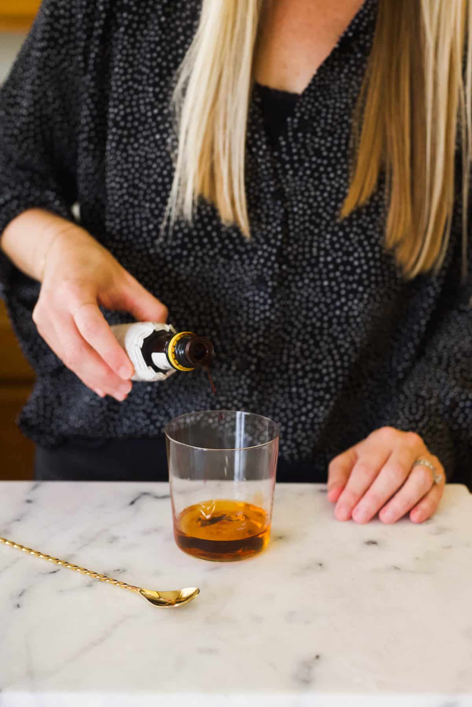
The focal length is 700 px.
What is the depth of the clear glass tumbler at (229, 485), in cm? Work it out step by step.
Edges: (221, 410), (221, 562)
True span ≈ 13.6 cm
Span in pixels = 562 - 410 = 152 px
Depth = focal length × true span / span in pixels = 700 × 13.6 / 152 = 62.6 cm
